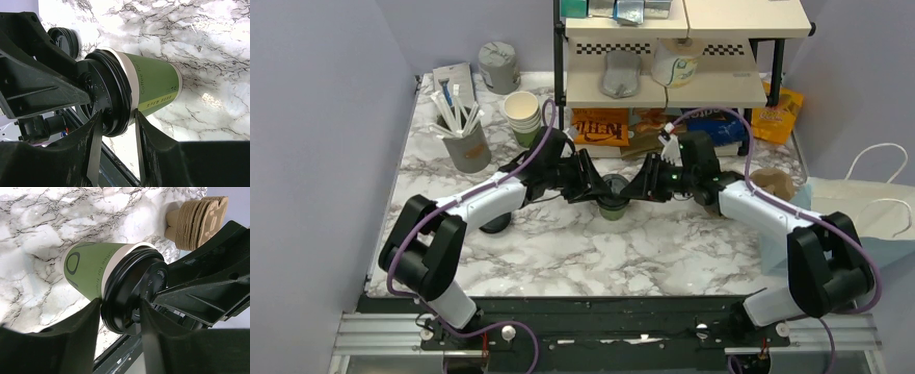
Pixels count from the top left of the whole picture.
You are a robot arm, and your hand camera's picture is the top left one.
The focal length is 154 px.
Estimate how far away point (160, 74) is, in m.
0.171
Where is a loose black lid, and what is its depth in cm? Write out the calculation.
Position in the image: (64, 41)
Edges: (53, 28), (78, 50)
Apparent size = sqrt((78 - 53)^2 + (50 - 28)^2) = 33 px
Actual size ≈ 7.9 cm
Distance = focal length * actual size / apparent size = 154 * 7.9 / 33 = 36.9 cm
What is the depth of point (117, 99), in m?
0.132
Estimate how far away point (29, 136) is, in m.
0.436
